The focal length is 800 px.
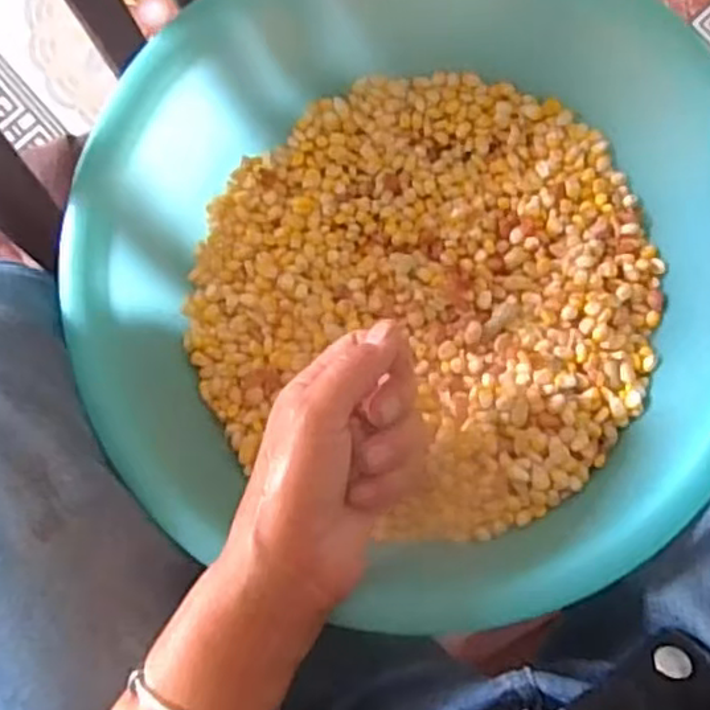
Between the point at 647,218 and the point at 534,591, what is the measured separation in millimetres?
210

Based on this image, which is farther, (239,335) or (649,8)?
(239,335)

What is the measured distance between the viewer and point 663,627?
348mm

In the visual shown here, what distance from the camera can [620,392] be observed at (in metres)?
0.41

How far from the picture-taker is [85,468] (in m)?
0.36

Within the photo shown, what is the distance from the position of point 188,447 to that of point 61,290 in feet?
0.32

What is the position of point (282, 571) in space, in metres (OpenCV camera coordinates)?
(-0.028, 0.084, 0.320)

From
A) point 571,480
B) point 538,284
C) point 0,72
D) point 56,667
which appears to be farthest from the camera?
point 0,72

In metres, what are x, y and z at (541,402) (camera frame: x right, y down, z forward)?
(0.097, 0.024, 0.412)

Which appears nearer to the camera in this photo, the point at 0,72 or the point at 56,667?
the point at 56,667

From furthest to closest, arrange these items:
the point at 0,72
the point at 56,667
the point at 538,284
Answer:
the point at 0,72
the point at 538,284
the point at 56,667

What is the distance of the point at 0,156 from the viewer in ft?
1.30

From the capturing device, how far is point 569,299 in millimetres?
435

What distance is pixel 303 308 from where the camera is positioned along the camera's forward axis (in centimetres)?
45.5

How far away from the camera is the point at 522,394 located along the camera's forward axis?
1.362 ft

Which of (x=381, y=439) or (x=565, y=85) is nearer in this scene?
(x=381, y=439)

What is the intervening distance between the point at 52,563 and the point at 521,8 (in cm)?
35.5

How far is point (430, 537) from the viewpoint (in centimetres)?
40.9

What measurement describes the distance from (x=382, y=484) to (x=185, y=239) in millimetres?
187

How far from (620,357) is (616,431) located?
0.04m

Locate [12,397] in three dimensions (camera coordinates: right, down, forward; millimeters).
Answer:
(-146, 17, 356)

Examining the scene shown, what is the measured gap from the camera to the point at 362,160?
47.3 centimetres

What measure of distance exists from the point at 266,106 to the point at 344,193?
6.7 cm
